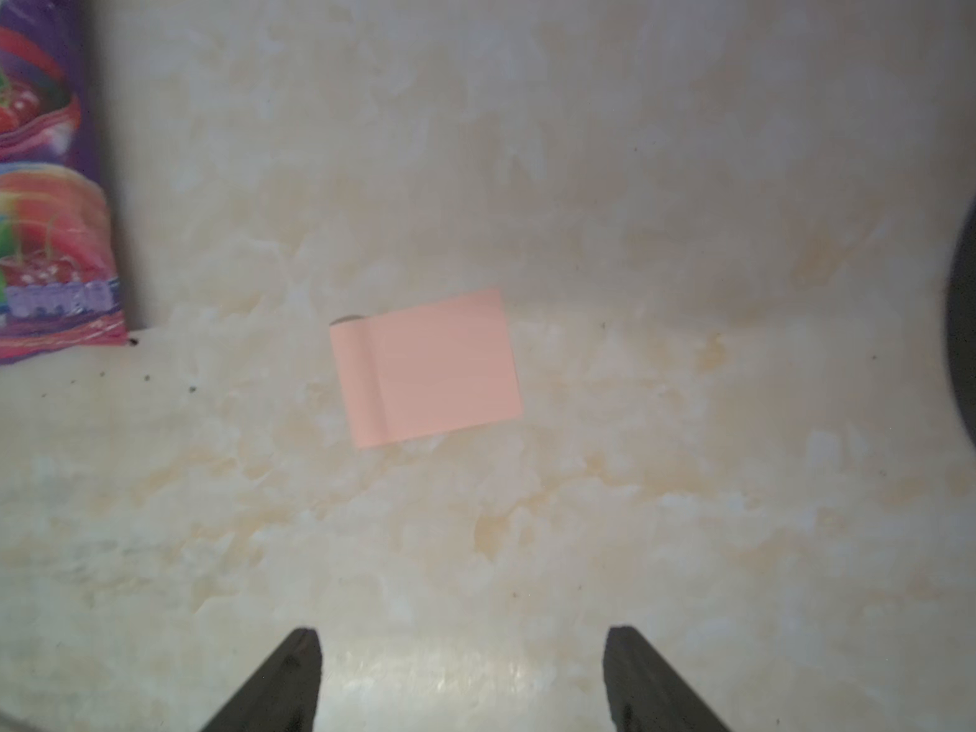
Operator: Work out how far left or right the pink sticky note at (428, 376) is from the claw. [centimeters]
Robot: 1.7 left
Operator: how far ahead of the gripper tips is the pink sticky note at (428, 376) along its axis
[centimeters]
Robot: 10.5
Operator: My camera shows the pink sticky note at (428, 376); should I move up or down in this frame to point straight at it?
Robot: up
